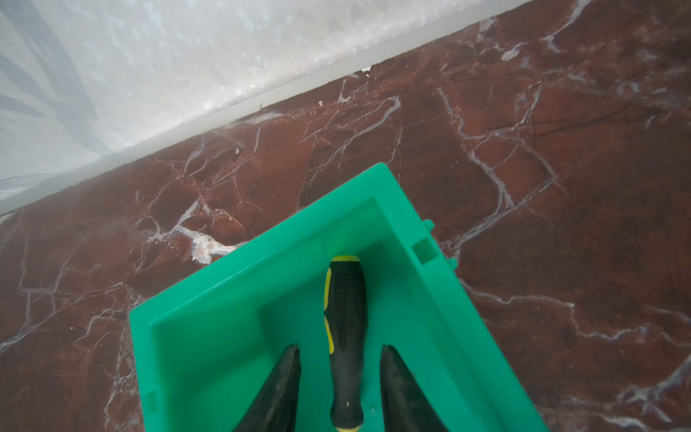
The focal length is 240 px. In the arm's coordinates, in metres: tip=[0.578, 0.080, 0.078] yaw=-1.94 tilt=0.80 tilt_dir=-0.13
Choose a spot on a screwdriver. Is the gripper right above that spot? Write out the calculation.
Screwdriver: pixel (344, 287)
Spot straight below the gripper: (351, 340)
Offset right in the picture: about -0.002 m
Offset up in the picture: about 0.026 m
Picture right, in the arm's axes = (cos(yaw), sin(yaw)) = (cos(-1.94), sin(-1.94)) = (-0.361, -0.933)
Picture up, in the arm's axes = (-sin(yaw), cos(yaw)) = (0.933, -0.361)
Move = offset right * picture right + offset up * picture up = -0.002 * (-0.361, -0.933) + 0.026 * (0.933, -0.361) = (0.025, -0.008) m
New position = tip + move = (0.578, 0.080) + (0.025, -0.008) = (0.603, 0.072) m
Length of the move = sqrt(0.025^2 + (-0.008)^2) = 0.026 m
Lined up (within 0.02 m)? 0.026 >= 0.02, so no
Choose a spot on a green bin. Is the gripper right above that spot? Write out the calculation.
Green bin: pixel (214, 330)
Spot straight below the gripper: (351, 340)
Offset right in the picture: about -0.066 m
Offset up in the picture: about 0.005 m
Picture right, in the arm's axes = (cos(yaw), sin(yaw)) = (cos(-1.94), sin(-1.94)) = (-0.361, -0.933)
Picture up, in the arm's axes = (-sin(yaw), cos(yaw)) = (0.933, -0.361)
Move = offset right * picture right + offset up * picture up = -0.066 * (-0.361, -0.933) + 0.005 * (0.933, -0.361) = (0.028, 0.060) m
New position = tip + move = (0.578, 0.080) + (0.028, 0.060) = (0.606, 0.140) m
Length of the move = sqrt(0.028^2 + 0.060^2) = 0.066 m
Lined up (within 0.02 m)? 0.066 >= 0.02, so no
